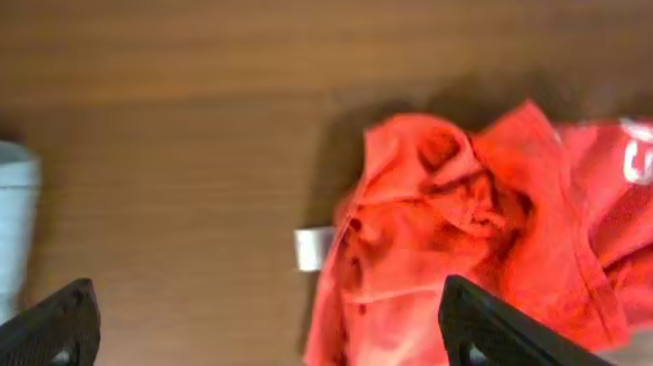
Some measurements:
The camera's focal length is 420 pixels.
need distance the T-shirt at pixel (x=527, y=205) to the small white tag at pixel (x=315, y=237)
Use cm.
16.7 cm
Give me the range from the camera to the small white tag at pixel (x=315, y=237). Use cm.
35.1 cm
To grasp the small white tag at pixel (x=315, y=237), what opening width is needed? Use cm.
2.8 cm
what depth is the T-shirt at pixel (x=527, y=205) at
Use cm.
31.6 cm
